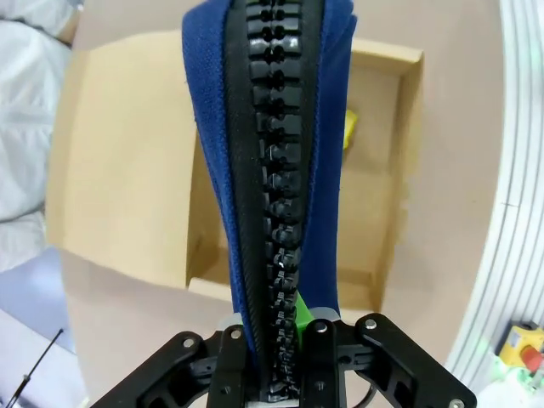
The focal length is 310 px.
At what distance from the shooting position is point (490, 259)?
0.435 metres

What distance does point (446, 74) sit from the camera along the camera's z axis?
0.289 metres

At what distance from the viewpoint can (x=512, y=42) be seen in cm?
36.6

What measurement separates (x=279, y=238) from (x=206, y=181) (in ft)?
0.723

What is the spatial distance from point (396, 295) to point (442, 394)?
0.284 metres

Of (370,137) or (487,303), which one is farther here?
(487,303)

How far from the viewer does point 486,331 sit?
454 mm

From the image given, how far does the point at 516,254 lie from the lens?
0.425 meters

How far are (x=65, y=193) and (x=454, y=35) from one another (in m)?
0.492

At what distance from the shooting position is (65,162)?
0.976 feet

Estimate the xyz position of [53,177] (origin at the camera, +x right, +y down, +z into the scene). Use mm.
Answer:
(-261, -37, 301)

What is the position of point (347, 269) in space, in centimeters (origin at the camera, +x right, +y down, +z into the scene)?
(8.5, 6.9, 34.2)

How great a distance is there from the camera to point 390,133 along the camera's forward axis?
31.1 centimetres

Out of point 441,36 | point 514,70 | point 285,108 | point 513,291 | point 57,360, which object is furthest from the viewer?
point 57,360

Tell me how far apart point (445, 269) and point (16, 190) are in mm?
608

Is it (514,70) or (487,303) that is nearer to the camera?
(514,70)

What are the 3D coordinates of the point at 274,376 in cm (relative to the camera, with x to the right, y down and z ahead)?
(0.1, 5.8, 9.6)

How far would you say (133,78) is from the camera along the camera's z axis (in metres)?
0.265

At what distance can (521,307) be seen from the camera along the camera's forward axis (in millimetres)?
435

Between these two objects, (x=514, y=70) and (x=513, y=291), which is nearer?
(x=514, y=70)

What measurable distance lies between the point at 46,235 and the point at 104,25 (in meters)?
0.302

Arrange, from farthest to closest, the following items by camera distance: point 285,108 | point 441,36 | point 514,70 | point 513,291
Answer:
point 513,291 → point 514,70 → point 441,36 → point 285,108

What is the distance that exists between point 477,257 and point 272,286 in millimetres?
337
